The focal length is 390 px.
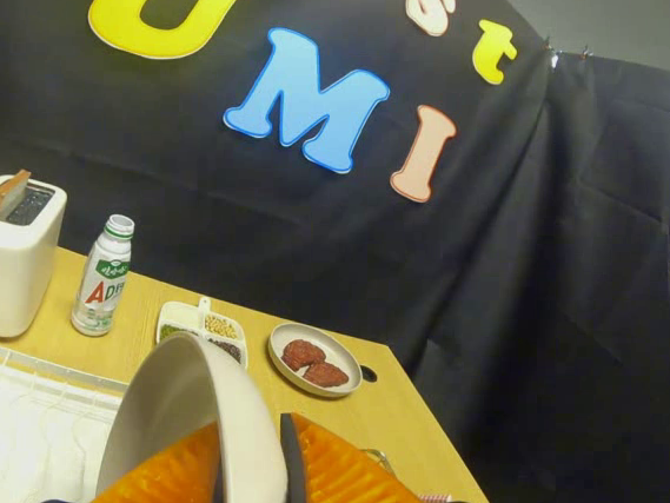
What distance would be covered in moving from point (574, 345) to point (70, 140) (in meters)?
1.31

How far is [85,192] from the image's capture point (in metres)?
0.66

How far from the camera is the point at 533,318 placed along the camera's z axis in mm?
1009

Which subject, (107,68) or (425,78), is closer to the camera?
(107,68)

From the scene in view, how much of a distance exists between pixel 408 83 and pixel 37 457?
1122 millimetres

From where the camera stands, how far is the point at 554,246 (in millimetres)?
1029

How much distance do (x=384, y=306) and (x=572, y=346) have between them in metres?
0.59

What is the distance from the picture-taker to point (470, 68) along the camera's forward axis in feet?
3.32

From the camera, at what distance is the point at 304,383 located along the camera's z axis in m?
0.56

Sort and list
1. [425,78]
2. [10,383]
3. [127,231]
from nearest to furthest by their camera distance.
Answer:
[10,383] → [127,231] → [425,78]

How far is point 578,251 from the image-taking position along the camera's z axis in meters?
0.95

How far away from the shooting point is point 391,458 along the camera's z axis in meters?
0.49

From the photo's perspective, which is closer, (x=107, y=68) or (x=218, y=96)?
(x=107, y=68)

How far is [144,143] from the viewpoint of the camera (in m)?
0.69

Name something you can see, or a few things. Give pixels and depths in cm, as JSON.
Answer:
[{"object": "toaster", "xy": [2, 265], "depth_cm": 29.0}, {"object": "saucer", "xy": [313, 359], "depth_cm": 63.4}, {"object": "small divided dish", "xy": [204, 324], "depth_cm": 58.5}, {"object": "plate", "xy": [253, 458], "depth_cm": 8.8}, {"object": "bottle", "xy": [103, 277], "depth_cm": 39.9}]

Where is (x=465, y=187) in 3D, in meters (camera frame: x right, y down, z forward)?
(0.418, -0.229, 1.158)

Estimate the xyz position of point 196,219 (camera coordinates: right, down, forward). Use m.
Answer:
(-0.303, -0.083, 0.807)

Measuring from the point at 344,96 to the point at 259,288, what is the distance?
22.97 inches
